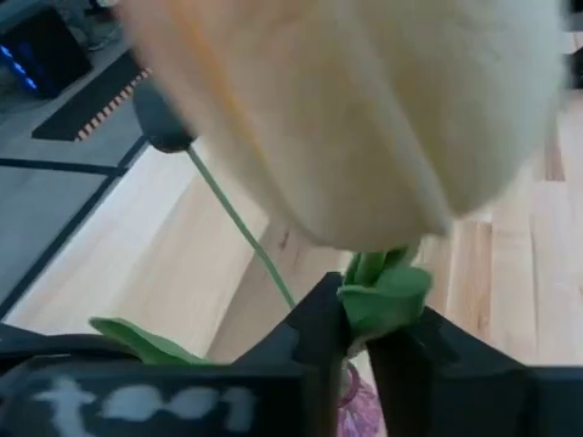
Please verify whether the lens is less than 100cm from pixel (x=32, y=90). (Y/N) N
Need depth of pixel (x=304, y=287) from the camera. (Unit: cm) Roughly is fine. 47cm
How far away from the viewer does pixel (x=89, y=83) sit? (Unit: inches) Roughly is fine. 121in
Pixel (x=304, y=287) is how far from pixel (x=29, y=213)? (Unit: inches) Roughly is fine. 87in
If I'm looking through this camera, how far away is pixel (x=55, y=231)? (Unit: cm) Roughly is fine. 202cm
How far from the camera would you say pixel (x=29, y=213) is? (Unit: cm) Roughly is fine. 217cm
